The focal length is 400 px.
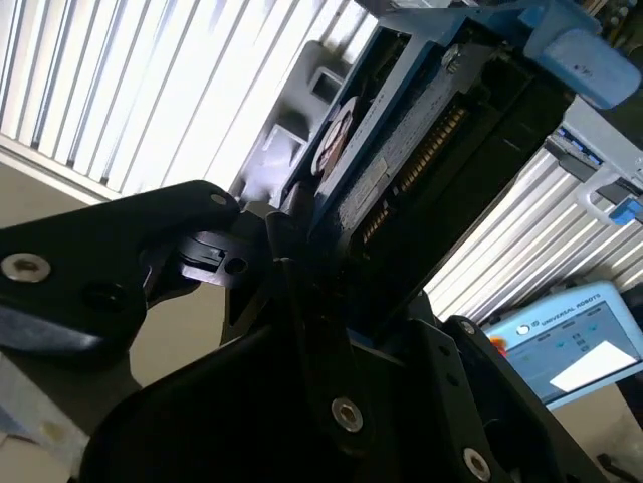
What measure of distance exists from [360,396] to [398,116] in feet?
0.25

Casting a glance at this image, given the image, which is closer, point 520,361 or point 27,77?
point 27,77

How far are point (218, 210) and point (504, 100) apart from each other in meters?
0.07

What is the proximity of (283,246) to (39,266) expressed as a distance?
5.5 cm

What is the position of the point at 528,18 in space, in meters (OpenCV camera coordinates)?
(0.043, -0.047, 0.082)

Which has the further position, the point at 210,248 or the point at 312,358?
the point at 210,248

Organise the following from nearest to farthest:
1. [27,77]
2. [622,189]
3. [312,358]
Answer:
[312,358] → [622,189] → [27,77]

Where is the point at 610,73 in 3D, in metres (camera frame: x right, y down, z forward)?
(0.055, -0.033, 0.075)

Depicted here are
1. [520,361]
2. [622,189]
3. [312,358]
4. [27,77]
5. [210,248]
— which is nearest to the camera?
[312,358]

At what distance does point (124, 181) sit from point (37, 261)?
1.512 ft

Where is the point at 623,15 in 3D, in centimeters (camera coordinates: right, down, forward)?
(27.1, -20.6, 35.5)

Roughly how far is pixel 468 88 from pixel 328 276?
5.6cm

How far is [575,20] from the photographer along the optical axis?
0.07m

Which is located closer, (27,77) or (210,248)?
(210,248)

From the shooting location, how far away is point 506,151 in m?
0.09

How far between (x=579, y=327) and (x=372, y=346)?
566 mm

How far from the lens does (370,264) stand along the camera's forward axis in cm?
10.3

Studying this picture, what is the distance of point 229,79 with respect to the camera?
41.2 centimetres

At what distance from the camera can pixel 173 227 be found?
0.09 m

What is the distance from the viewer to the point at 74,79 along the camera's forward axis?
41.4 centimetres

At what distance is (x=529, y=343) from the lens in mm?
558

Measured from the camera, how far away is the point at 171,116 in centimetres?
43.3

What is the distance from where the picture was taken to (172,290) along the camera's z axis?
0.319ft
